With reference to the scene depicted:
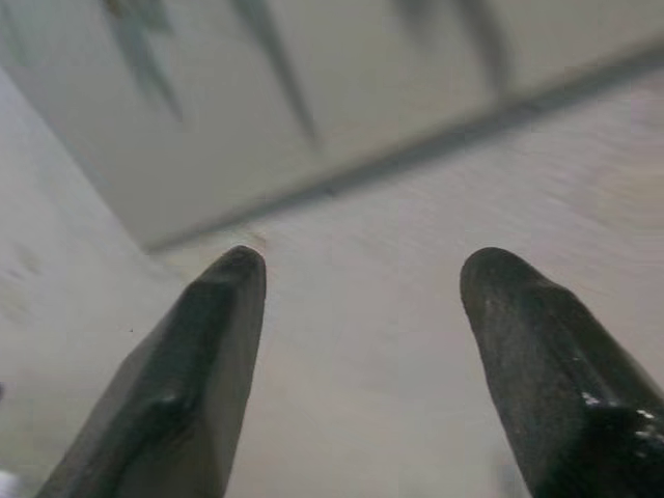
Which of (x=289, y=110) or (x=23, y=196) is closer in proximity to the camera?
(x=289, y=110)

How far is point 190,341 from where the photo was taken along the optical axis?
6.2cm

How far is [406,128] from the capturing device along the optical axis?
13.9cm

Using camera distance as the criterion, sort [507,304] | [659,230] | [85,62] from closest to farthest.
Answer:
[507,304] → [659,230] → [85,62]

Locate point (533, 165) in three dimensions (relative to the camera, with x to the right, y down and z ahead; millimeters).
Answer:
(63, -25, 129)

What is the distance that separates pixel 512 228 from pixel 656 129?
4.8cm

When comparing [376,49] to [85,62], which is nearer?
[376,49]

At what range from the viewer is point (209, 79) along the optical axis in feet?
0.523

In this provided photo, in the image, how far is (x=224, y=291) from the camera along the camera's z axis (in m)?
0.072

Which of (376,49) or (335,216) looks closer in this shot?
(376,49)

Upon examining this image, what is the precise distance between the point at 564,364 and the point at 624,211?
90 mm

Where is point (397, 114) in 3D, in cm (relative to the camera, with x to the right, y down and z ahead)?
(2.1, -4.3, 13.8)

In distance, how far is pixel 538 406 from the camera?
0.067m

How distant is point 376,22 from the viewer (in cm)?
12.6

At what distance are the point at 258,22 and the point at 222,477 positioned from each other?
5.28 inches

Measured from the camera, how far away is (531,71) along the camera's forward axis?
0.381 feet

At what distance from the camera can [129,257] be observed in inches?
9.65

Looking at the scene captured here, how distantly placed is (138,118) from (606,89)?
17.7 centimetres

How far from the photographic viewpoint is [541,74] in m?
0.116

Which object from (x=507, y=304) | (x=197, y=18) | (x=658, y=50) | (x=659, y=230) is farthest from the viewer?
(x=197, y=18)

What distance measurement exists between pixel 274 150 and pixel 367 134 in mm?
40

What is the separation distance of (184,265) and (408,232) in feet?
0.426

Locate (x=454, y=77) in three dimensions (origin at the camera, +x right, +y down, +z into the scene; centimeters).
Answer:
(3.7, -5.0, 12.5)
